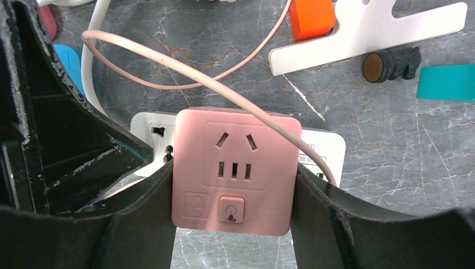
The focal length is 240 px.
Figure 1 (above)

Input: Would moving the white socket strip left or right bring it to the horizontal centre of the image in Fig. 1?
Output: left
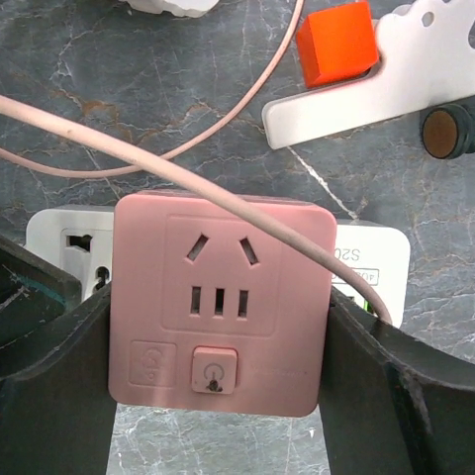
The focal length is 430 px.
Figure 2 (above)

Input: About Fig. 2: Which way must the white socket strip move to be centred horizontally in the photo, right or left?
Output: right
